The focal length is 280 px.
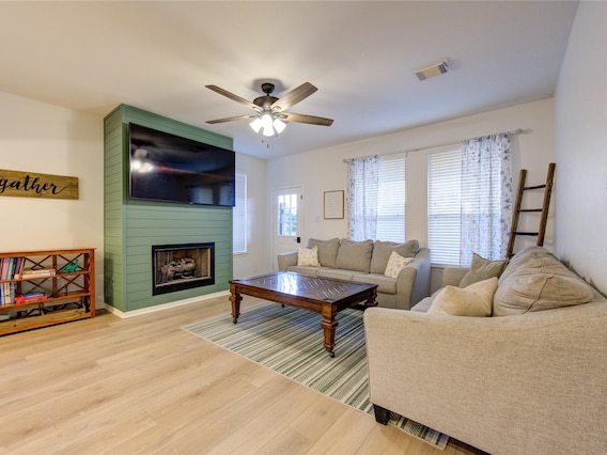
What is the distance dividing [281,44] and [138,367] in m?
2.92

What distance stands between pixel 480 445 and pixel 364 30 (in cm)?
271

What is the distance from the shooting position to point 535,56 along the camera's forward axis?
2.57 meters

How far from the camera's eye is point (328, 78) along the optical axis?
286 cm

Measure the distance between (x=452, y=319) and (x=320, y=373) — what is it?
123 centimetres

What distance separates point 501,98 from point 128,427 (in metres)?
4.64

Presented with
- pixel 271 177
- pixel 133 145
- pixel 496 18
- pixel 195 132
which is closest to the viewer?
pixel 496 18

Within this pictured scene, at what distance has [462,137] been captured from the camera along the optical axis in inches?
157

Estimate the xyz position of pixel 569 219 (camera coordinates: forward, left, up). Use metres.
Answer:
(2.47, -2.22, 0.07)

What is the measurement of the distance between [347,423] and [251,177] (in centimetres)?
504

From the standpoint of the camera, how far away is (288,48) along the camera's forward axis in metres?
2.36

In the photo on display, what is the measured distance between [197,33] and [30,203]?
296cm

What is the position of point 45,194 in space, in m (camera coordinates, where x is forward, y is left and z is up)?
(3.35, 3.19, 0.40)

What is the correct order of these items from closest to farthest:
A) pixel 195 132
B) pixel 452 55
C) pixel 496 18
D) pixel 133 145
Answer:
pixel 496 18 → pixel 452 55 → pixel 133 145 → pixel 195 132

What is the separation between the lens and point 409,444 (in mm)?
1553

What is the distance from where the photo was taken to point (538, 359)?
4.12 feet

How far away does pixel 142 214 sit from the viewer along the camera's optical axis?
3689 millimetres

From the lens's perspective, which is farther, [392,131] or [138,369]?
[392,131]

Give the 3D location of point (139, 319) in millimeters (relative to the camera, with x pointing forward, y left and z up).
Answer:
(3417, 2043, -1147)

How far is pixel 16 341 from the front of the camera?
9.00 ft

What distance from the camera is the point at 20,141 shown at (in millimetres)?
3182

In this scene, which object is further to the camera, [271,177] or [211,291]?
[271,177]

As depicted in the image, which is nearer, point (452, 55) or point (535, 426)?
point (535, 426)
